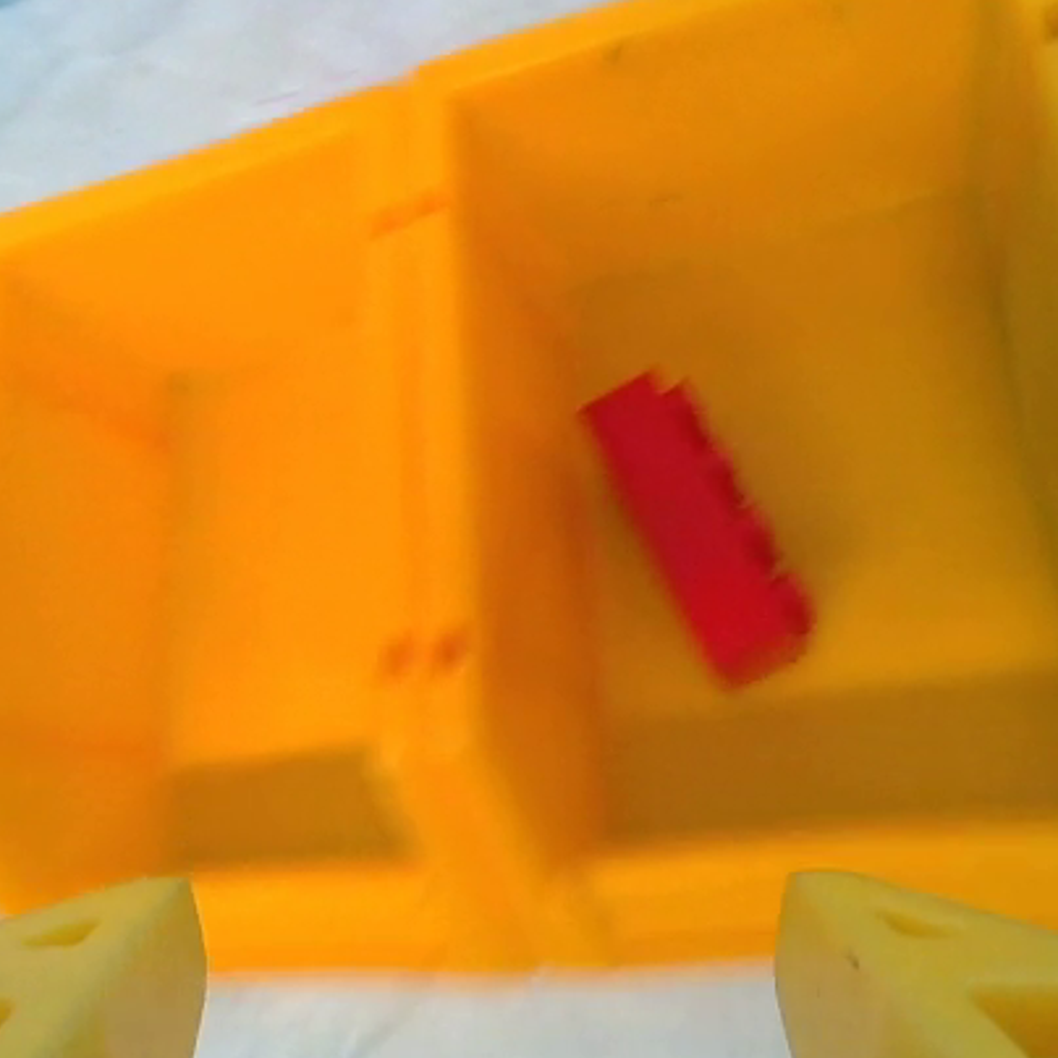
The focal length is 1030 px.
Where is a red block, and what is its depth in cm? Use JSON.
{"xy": [747, 608], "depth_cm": 20.0}
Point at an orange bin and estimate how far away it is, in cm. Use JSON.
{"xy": [299, 616], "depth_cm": 27.5}
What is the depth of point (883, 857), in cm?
17.1
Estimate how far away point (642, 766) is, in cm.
22.9
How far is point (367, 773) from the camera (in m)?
0.26
